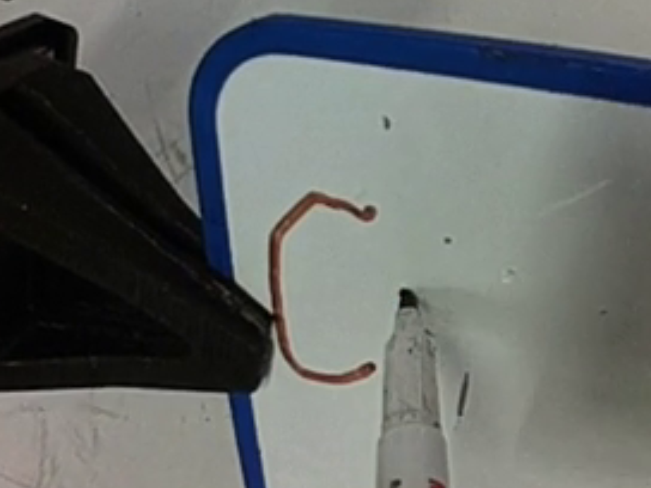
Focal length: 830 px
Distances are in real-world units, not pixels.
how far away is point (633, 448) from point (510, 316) Best guess: 3 cm.
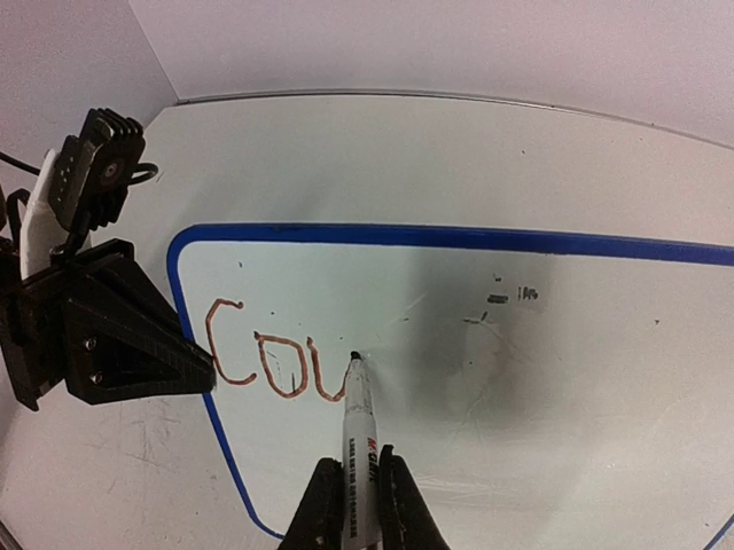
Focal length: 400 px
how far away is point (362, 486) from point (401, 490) Best guess: 1 cm.
